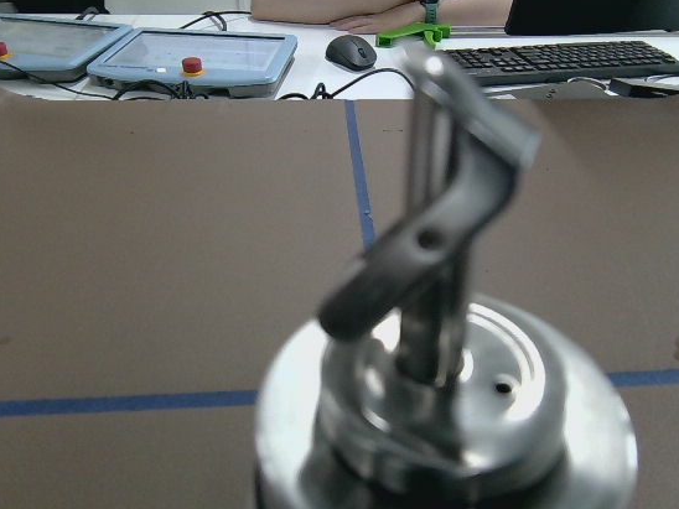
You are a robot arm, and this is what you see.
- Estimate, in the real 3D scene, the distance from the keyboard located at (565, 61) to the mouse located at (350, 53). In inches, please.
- The 3D distance between the keyboard located at (565, 61) and the mouse located at (350, 53) comes to 14.7 inches.
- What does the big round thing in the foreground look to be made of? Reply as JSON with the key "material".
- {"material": "metal"}
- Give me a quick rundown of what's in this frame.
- A shiny metal device with a dark lever-like part fills the lower foreground, over a brown surface marked with blue tape. Behind it is a white desk with a black mouse, a black keyboard, a bright green object and some cables. Two light blue-grey panels with red buttons sit at the upper left.
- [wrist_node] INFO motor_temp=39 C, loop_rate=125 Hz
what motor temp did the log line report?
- The log line reported a motor temperature of 39 C.
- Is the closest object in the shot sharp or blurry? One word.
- Blurry
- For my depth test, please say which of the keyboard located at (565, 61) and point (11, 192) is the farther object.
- As for the keyboard located at (565, 61) and point (11, 192), the farther away is the keyboard located at (565, 61).
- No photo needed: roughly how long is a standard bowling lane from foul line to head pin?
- About 18.3 m (60 ft)
